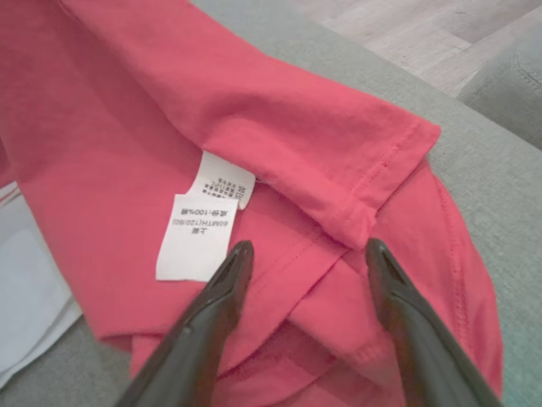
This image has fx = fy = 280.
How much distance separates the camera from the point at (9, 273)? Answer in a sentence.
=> I'd say 0.174 m.
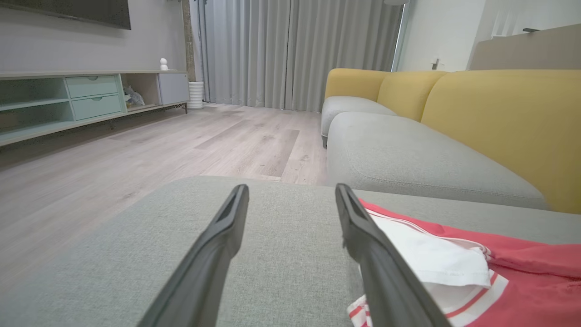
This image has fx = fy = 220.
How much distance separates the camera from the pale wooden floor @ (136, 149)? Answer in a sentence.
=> I'd say 1.543 m.
